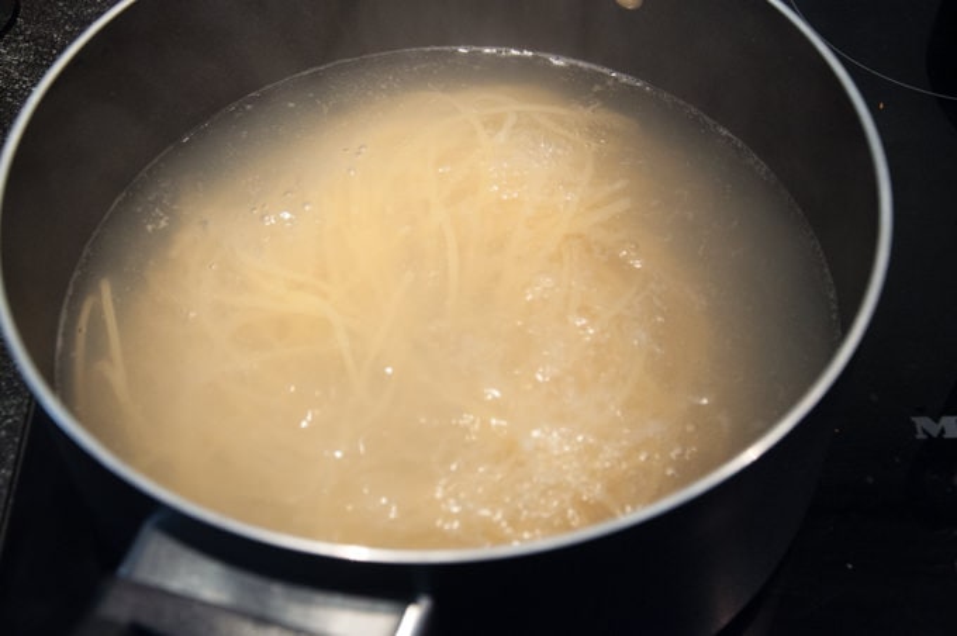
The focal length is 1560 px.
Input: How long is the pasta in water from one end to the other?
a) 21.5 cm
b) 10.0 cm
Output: a) 21.5 cm
